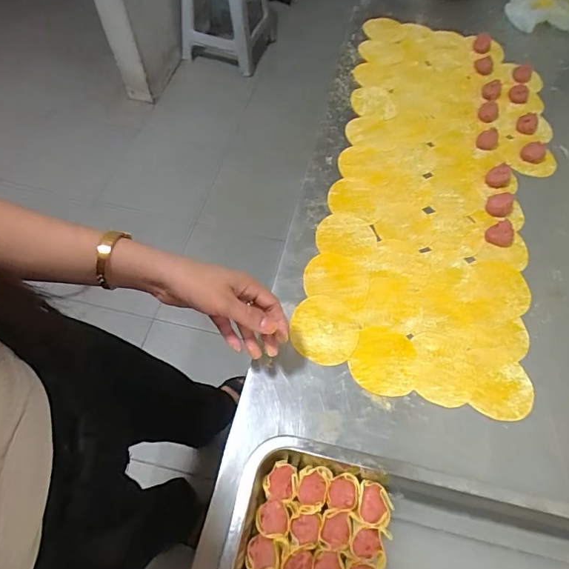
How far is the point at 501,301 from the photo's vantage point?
0.52 metres

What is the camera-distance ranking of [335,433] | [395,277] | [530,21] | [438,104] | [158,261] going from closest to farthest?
[158,261] < [335,433] < [395,277] < [438,104] < [530,21]

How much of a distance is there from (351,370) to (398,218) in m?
0.23

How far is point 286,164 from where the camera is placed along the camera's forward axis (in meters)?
1.52

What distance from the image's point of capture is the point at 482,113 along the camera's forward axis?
2.206 feet

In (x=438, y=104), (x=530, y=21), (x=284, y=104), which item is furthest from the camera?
(x=284, y=104)

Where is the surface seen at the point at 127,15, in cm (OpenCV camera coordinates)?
(-82.1, -140.4, 211.1)

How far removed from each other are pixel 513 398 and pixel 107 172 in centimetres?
207.1

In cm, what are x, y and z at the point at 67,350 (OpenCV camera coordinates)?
(-25.7, 7.8, 51.2)

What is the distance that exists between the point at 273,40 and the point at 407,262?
4.809 ft

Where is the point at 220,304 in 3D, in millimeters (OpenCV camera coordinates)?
(-59, 18, 388)

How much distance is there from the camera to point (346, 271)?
21.35 inches

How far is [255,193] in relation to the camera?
146.3 cm

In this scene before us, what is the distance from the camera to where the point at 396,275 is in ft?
1.77

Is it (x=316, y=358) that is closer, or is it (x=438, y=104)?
(x=316, y=358)

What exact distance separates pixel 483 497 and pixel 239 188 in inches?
52.60

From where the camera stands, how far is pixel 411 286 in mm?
533

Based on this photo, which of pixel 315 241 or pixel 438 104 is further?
pixel 438 104

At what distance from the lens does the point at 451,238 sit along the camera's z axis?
0.57 metres

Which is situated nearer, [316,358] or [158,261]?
[158,261]

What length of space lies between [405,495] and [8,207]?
446 millimetres

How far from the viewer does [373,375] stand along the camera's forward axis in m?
0.48

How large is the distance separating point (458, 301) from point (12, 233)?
48.4 cm
